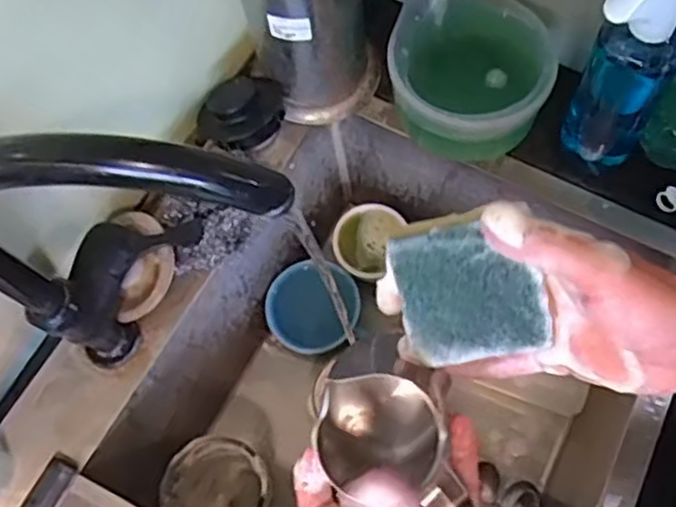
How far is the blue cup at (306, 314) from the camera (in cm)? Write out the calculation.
Endpoints: (263, 308), (361, 308)
Real span ~ 10.3 cm
Span in the image = 361 - 263 = 98 px
Focal length ~ 700 px
Distance = focal length * real span / span in the image = 700 * 10.3 / 98 = 73.6 cm
